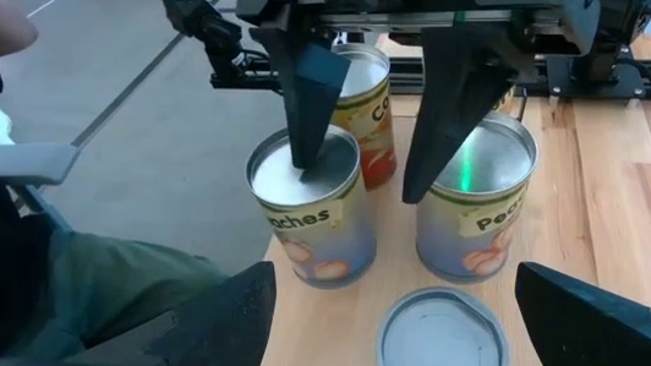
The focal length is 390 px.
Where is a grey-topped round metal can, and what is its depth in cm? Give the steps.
Location: (313, 203)
Endpoints: (266, 216), (365, 198)
Apparent size = √((365 − 266)² + (216 − 198)²) = 101 px
True size ≈ 6.1 cm
Distance from the camera = focal length × true size / apparent size = 390 × 6.1 / 101 = 23.6 cm
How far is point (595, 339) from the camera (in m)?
0.078
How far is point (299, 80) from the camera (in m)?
0.217
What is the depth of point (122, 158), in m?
2.004
